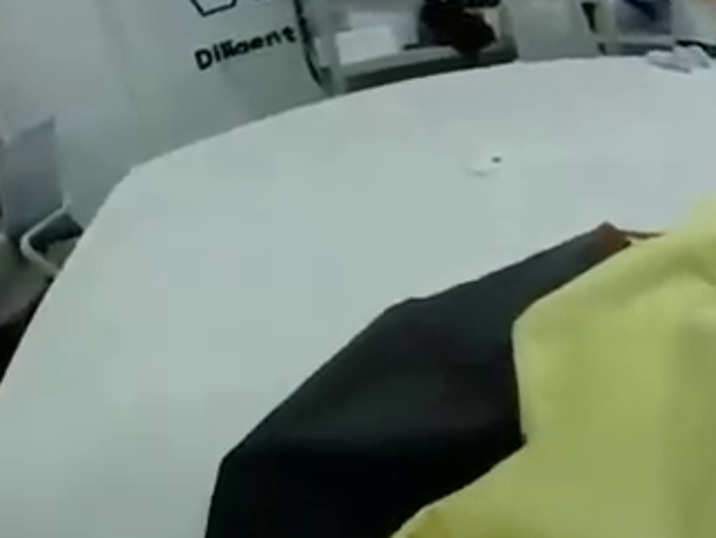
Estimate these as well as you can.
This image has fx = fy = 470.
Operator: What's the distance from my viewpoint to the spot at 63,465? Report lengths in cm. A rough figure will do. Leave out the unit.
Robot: 21
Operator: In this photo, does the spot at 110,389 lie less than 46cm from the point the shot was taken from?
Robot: Yes
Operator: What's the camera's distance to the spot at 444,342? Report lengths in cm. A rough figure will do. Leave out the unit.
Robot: 21
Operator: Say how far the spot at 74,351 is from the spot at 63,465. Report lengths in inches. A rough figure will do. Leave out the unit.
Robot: 5
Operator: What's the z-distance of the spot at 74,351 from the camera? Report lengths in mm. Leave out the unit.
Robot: 317
